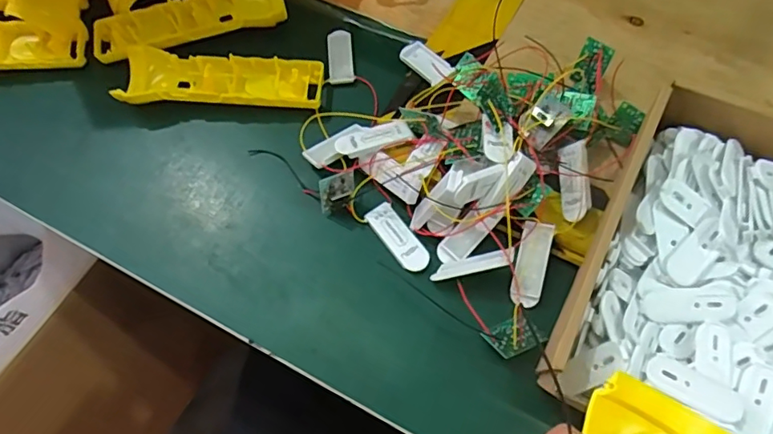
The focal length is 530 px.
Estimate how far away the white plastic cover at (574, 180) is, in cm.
36.7
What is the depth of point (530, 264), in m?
0.361
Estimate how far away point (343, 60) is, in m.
0.450
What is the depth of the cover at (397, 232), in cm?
38.2
